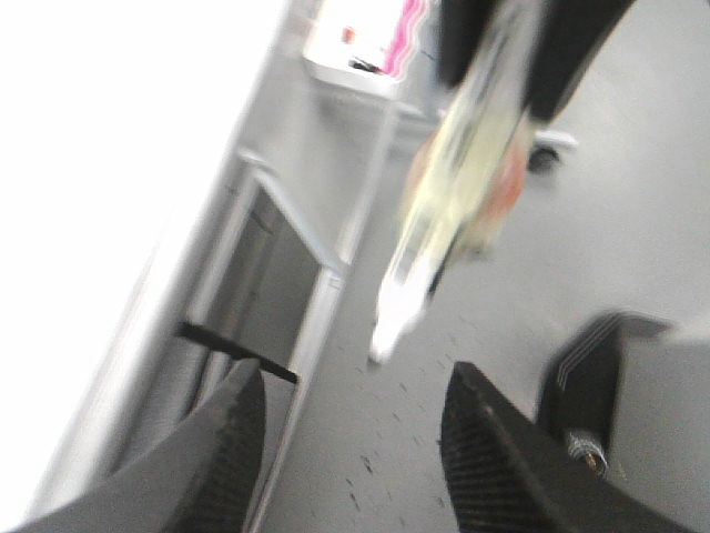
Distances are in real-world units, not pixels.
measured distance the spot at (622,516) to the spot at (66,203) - 25.4 centimetres
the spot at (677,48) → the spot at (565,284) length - 60.3 centimetres
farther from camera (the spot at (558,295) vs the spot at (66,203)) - The spot at (558,295)
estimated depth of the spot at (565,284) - 105.4 centimetres
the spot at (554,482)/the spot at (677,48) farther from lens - The spot at (677,48)
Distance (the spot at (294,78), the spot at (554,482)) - 42.8 centimetres
